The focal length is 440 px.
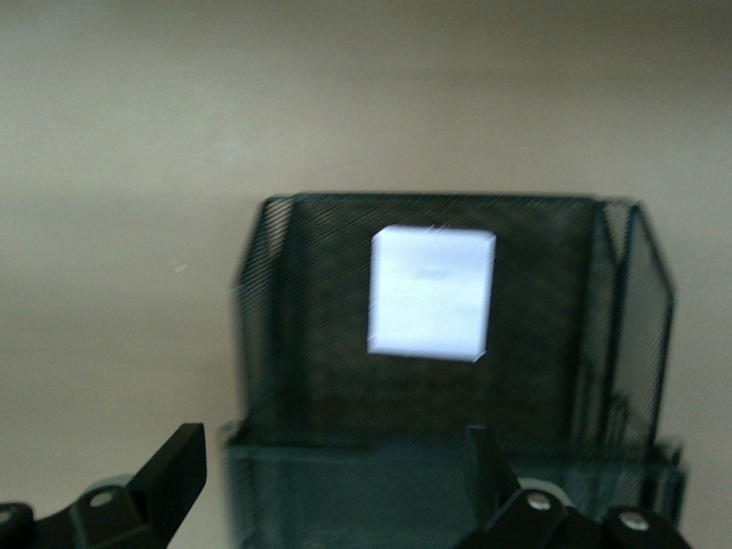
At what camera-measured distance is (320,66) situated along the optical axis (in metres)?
0.346

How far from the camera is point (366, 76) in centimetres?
34.4

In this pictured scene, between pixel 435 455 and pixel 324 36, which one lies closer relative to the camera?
pixel 435 455

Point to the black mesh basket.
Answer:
(275,343)

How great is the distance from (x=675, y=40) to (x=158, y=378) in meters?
0.508

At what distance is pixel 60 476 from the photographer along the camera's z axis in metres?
0.447

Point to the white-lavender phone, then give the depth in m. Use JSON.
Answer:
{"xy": [432, 292], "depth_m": 0.288}

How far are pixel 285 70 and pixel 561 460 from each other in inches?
13.05

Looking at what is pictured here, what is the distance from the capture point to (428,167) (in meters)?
0.354

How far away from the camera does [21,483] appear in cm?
45.2

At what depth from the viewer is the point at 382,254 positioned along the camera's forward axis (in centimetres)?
28.7

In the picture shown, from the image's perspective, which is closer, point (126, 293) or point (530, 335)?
point (530, 335)

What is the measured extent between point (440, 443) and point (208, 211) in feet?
0.870

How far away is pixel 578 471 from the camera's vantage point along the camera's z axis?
0.766 feet

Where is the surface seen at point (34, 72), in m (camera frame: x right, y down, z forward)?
(-0.279, -0.170, 0.367)

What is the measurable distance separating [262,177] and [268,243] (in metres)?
0.096

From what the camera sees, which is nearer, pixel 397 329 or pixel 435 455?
pixel 435 455

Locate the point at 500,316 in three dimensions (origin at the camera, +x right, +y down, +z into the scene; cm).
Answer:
(11.0, 3.3, 37.1)

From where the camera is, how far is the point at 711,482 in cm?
38.5
